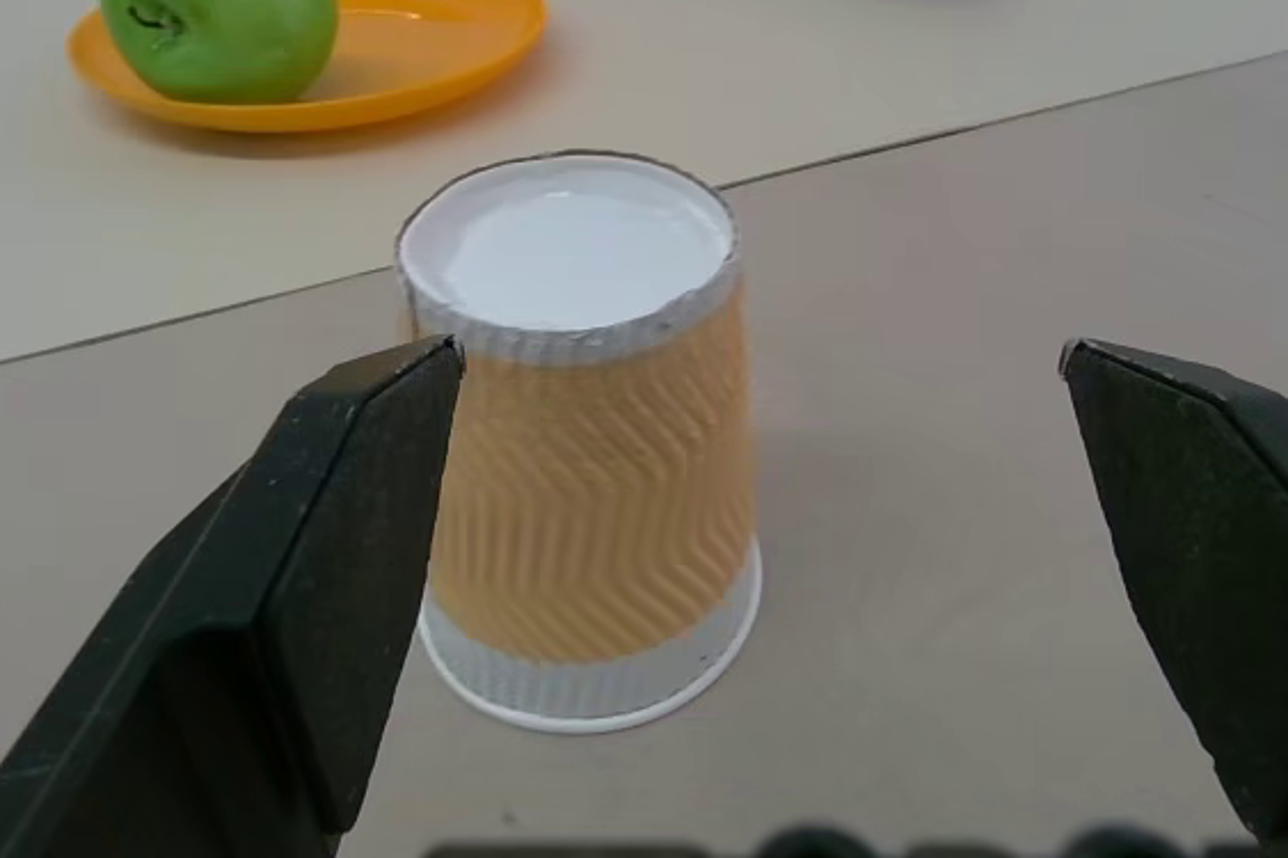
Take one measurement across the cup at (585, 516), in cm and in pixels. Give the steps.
Actual size ≈ 10.7 cm
Endpoints: (563, 154), (599, 730)
Size in pixels = √((599 - 563)² + (730 - 154)²) = 577 px
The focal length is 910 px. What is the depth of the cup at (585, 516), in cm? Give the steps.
Depth = focal length × actual size / size in pixels = 910 × 10.7 / 577 = 16.9 cm
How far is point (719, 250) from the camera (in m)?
0.15
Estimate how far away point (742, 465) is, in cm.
17.2
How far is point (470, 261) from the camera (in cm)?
14.3
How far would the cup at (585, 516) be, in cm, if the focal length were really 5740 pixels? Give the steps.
Depth = focal length × actual size / size in pixels = 5740 × 10.7 / 577 = 106.4 cm
